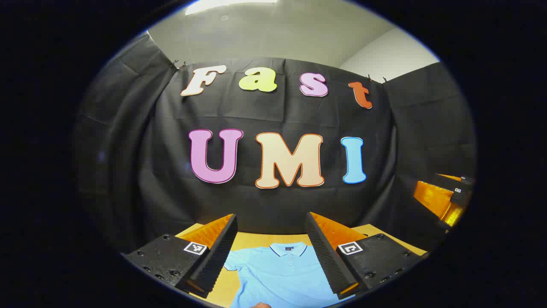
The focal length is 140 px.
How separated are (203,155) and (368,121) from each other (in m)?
1.011

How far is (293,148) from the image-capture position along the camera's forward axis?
663 mm

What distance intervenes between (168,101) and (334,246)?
1.153m

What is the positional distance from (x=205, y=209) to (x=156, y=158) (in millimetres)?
471

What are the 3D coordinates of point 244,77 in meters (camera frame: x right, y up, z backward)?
(-0.194, 0.616, -0.776)

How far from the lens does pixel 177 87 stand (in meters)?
0.734

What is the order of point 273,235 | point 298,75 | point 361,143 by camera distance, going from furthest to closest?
point 298,75 > point 361,143 > point 273,235

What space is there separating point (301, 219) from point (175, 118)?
3.267 feet

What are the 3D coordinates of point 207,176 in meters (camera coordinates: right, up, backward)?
(-0.325, -0.110, -0.617)

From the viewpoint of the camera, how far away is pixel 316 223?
0.115m

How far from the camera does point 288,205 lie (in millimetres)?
619

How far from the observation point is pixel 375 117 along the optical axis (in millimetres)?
711

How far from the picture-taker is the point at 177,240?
0.199 feet

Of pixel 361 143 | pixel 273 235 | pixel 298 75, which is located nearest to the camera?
pixel 273 235

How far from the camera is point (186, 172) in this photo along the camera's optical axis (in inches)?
24.35

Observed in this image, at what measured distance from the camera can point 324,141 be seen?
2.234ft

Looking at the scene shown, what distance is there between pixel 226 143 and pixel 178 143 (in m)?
0.305

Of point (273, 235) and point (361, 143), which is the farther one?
point (361, 143)

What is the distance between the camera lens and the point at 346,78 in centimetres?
80.3

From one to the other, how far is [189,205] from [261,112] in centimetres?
71.5

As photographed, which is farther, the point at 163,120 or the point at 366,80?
the point at 366,80

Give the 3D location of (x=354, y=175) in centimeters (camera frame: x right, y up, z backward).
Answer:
(43.6, -11.6, -63.8)
